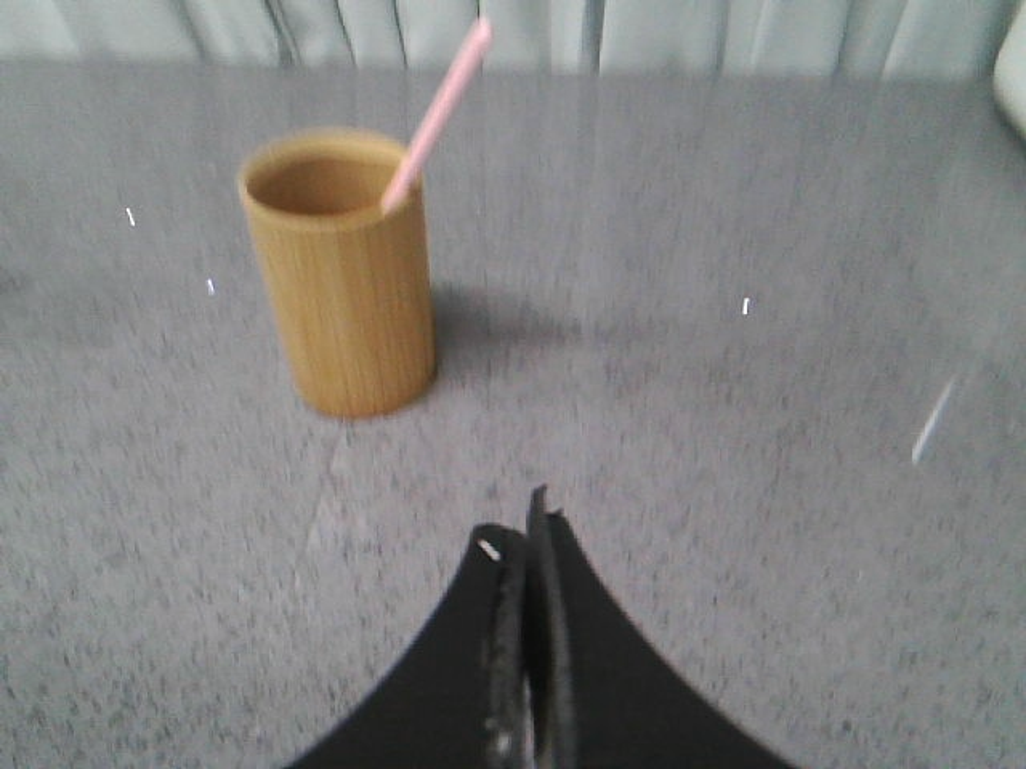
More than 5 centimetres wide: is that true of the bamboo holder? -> yep
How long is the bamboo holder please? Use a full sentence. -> The overall length of the bamboo holder works out to 14.4 centimetres.
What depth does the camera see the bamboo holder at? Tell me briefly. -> The depth at the bamboo holder is 34.5 centimetres.
